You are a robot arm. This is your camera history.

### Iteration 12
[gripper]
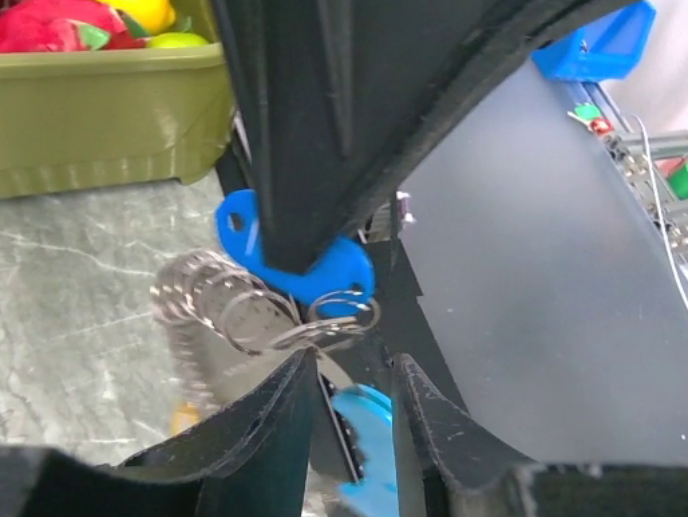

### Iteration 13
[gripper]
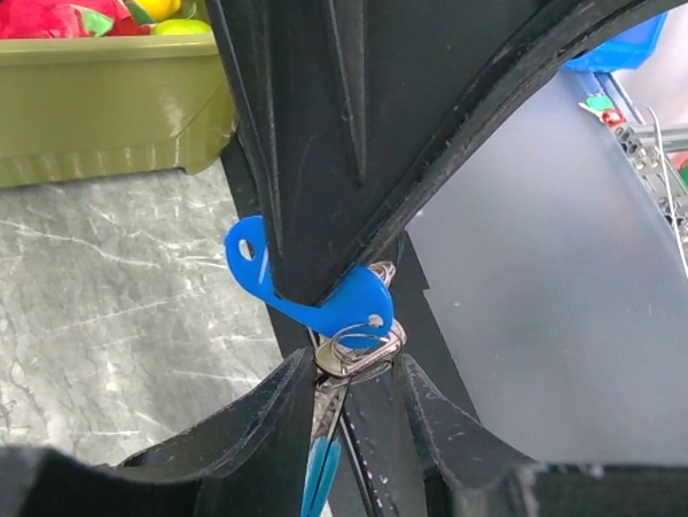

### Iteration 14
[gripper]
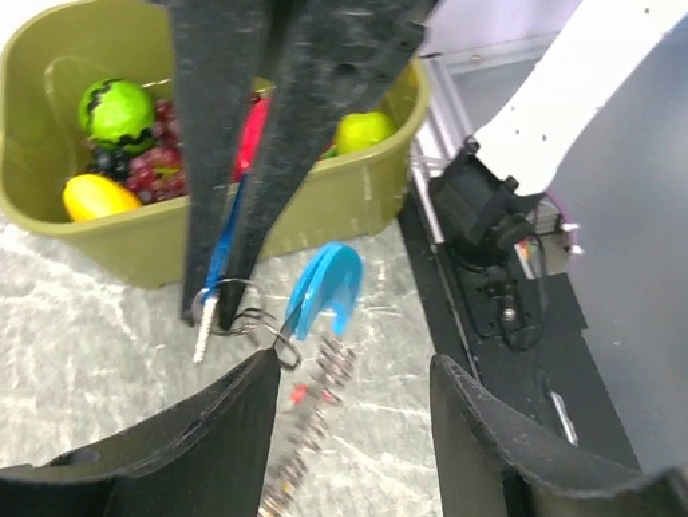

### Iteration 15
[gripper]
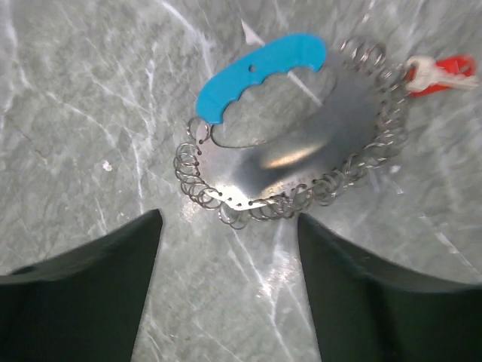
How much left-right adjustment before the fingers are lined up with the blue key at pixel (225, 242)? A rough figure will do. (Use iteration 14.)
left: 0.03 m

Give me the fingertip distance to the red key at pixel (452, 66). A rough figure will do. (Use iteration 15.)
0.21 m

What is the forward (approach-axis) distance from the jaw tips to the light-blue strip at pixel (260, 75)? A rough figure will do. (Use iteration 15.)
0.14 m

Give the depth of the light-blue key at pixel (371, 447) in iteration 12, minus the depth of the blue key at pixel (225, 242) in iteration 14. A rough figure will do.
0.04 m

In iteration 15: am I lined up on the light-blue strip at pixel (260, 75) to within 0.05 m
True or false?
true

